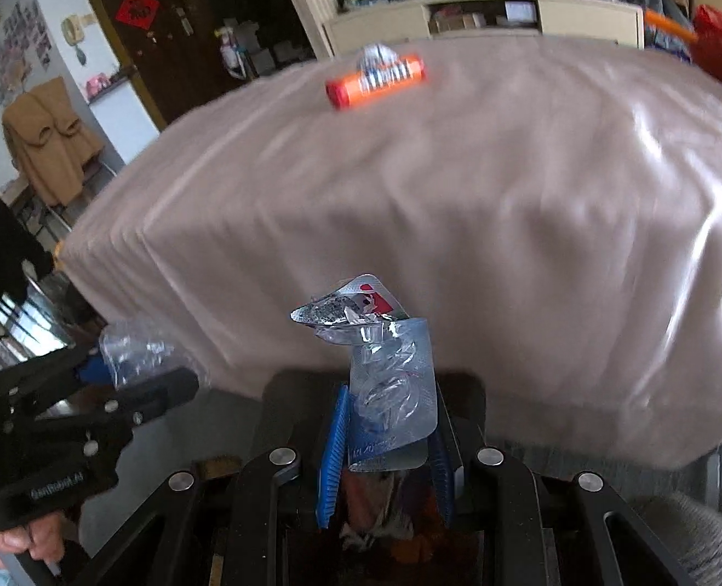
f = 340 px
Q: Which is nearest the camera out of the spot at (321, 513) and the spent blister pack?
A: spot at (321, 513)
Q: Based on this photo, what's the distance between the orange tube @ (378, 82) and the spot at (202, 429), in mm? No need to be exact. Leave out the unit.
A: 608
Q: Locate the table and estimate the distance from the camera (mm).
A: (493, 198), 141 millimetres
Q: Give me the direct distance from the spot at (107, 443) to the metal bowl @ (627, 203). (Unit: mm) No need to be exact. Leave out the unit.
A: not in this picture
